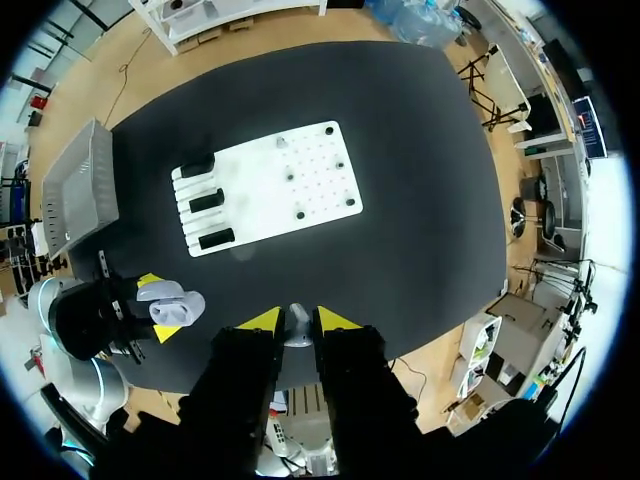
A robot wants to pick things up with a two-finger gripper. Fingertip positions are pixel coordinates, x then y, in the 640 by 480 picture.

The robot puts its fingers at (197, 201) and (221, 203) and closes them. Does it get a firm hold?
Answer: No

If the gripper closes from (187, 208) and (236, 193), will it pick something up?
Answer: Yes

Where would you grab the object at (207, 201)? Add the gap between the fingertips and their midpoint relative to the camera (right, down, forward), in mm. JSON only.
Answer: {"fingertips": [[208, 188], [214, 214]], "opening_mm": 42, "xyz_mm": [-150, -50, 306]}

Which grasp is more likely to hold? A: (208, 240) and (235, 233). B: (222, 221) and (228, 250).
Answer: B

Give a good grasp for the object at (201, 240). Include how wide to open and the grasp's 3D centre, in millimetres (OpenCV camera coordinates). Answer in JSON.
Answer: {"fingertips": [[218, 224], [225, 249]], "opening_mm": 42, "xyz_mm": [-136, 6, 318]}

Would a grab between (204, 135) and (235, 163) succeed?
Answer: No

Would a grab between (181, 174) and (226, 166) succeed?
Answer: Yes

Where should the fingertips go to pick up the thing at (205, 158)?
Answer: [[200, 155], [205, 181]]

